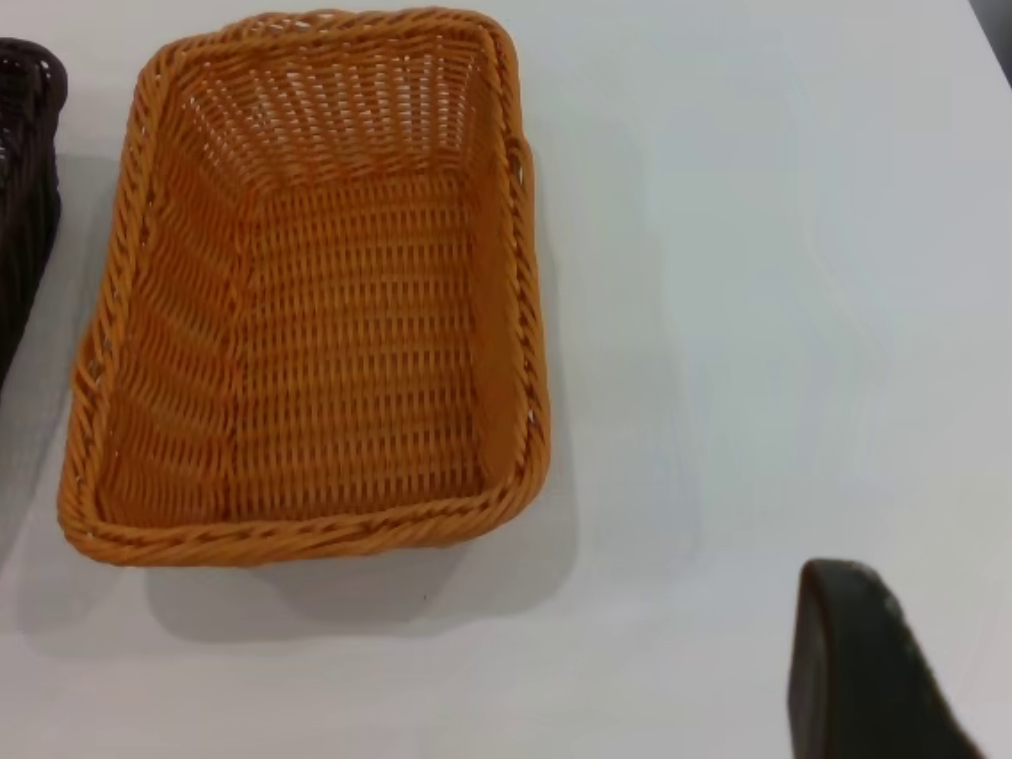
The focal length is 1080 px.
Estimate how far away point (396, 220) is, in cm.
59.7
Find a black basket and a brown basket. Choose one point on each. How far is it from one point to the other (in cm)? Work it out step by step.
Black basket: pixel (24, 77), depth ≈ 57.8 cm
Brown basket: pixel (309, 375), depth ≈ 54.3 cm
Gap across the image ≈ 22.1 cm
Depth gap = 57.8 − 54.3 = 3.5 cm
Total distance = √(gap across the image² + depth gap²) = √(22.1² + 3.5²) = 22.4 cm
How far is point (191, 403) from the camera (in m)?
0.514
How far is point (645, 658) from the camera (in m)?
0.462
